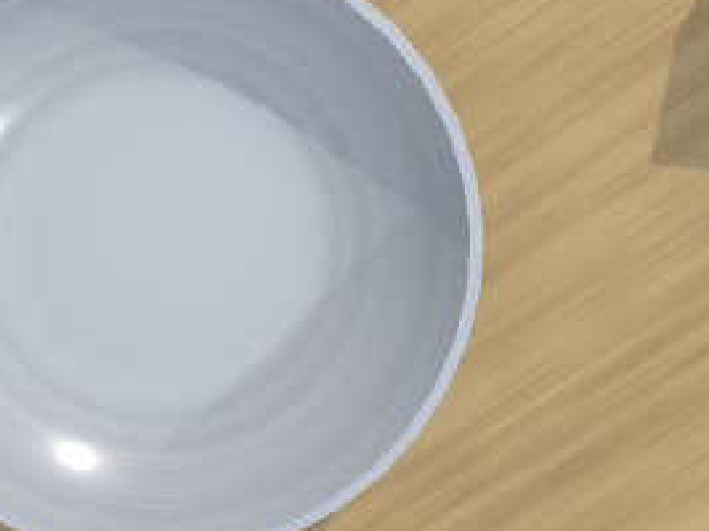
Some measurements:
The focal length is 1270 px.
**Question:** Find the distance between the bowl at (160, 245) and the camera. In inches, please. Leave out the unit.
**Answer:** 12.5

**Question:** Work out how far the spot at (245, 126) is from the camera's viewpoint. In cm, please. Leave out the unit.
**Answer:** 31.5

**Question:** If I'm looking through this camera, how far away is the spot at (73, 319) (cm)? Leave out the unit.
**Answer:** 31.7

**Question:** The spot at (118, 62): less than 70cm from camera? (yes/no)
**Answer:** yes

